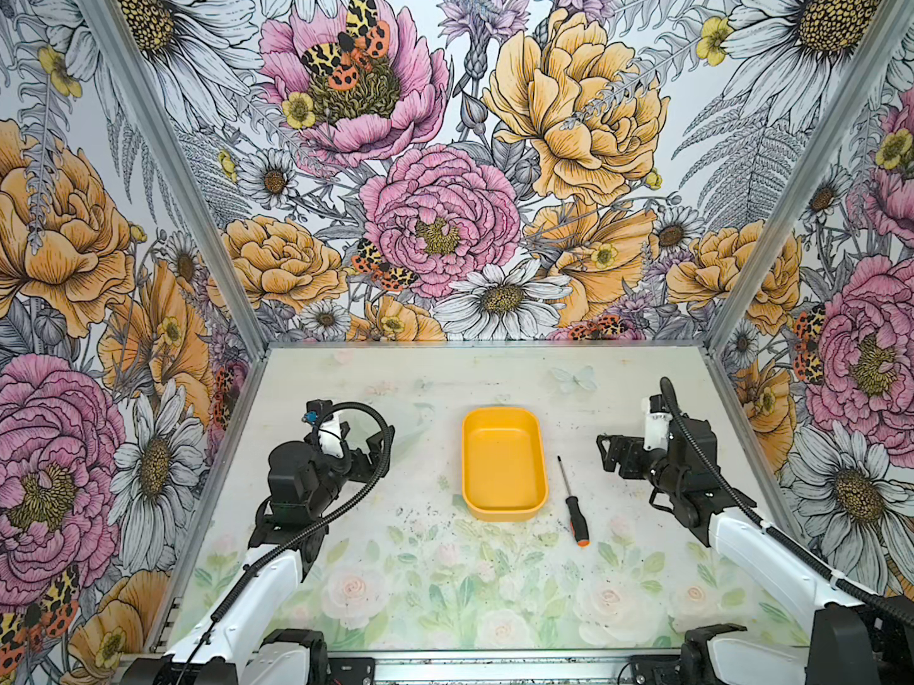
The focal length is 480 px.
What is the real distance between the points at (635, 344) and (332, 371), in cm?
79.1
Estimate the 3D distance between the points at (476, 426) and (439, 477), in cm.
13.3
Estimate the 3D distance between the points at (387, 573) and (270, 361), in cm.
64.1
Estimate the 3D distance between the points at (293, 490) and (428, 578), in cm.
35.6
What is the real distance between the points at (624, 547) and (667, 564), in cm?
7.7
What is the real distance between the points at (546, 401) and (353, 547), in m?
0.531
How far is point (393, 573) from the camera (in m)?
0.873
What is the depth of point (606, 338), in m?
1.277
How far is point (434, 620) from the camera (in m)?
0.817
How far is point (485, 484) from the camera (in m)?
0.971
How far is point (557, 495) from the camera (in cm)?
97.4
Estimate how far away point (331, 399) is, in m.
0.726
